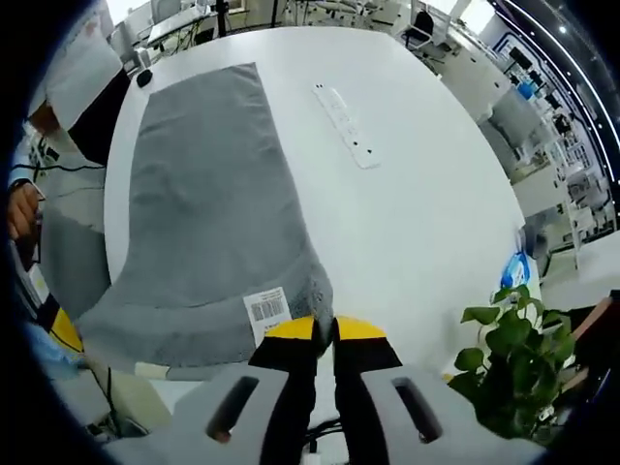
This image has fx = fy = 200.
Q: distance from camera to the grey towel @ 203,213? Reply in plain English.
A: Maybe 12.3 in.
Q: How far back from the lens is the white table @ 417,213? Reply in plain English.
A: About 15.0 in from the camera.
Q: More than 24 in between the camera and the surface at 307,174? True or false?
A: false
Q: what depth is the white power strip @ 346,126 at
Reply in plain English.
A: Roughly 16.1 in.
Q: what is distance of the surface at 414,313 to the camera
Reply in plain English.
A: Looks like 13.0 in.
